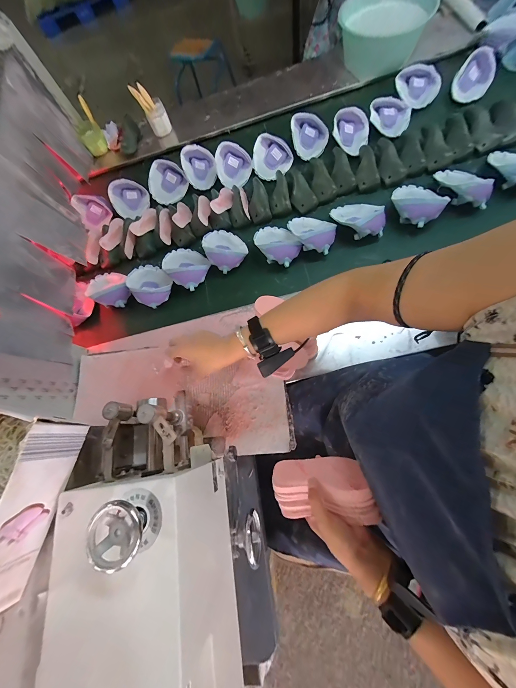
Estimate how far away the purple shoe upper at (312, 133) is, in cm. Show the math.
Opposite edges: (308, 112), (308, 161)
Actual size ≈ 16.9 cm
Size in the image = 161 − 112 = 49 px
Focal length ≈ 250 px
Distance = focal length × actual size ÷ size in the image = 250 × 16.9 ÷ 49 = 86.2 cm
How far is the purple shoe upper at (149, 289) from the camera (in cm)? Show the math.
Opposite edges: (135, 268), (162, 303)
Actual size ≈ 14.0 cm
Size in the image = √((162 − 135)² + (303 − 268)²) = 44 px
Distance = focal length × actual size ÷ size in the image = 250 × 14.0 ÷ 44 = 79.5 cm
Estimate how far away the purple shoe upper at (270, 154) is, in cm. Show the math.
Opposite edges: (268, 133), (268, 181)
Actual size ≈ 16.9 cm
Size in the image = 181 − 133 = 48 px
Distance = focal length × actual size ÷ size in the image = 250 × 16.9 ÷ 48 = 88.0 cm
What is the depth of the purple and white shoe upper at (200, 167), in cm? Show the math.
Opposite edges: (198, 145), (198, 190)
Actual size ≈ 16.2 cm
Size in the image = 190 − 145 = 45 px
Distance = focal length × actual size ÷ size in the image = 250 × 16.2 ÷ 45 = 90.0 cm
